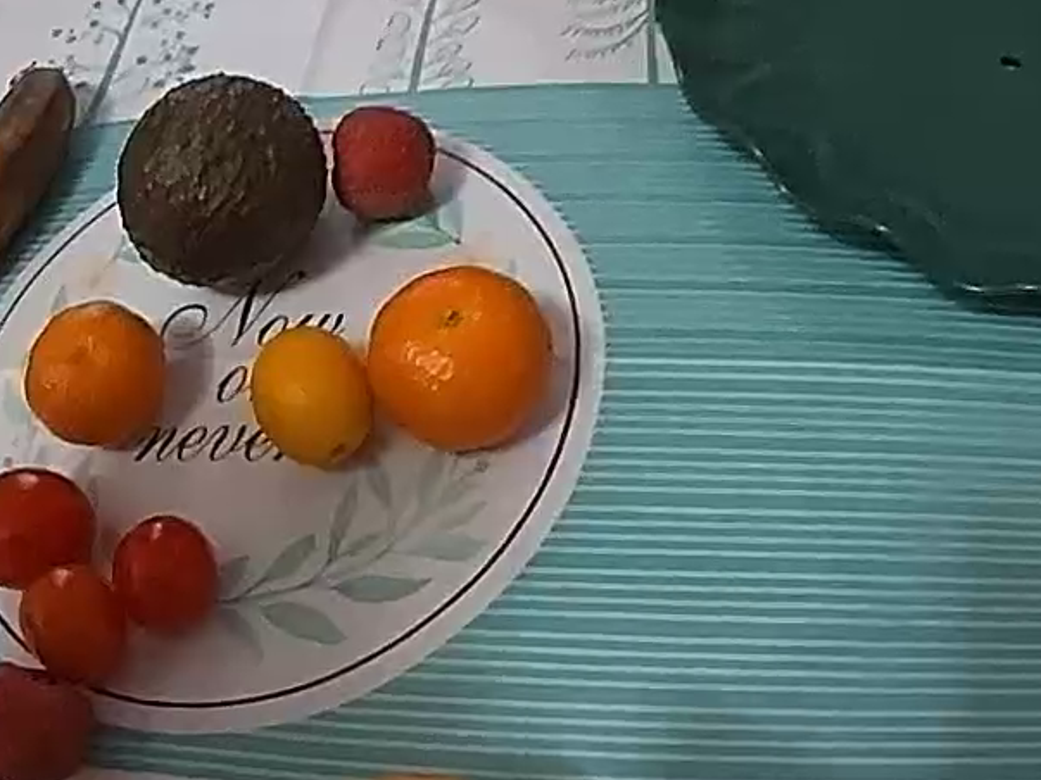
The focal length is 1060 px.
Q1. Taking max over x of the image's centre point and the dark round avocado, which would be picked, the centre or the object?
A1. The centre.

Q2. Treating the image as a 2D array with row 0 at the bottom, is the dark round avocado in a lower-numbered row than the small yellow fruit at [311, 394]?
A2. No.

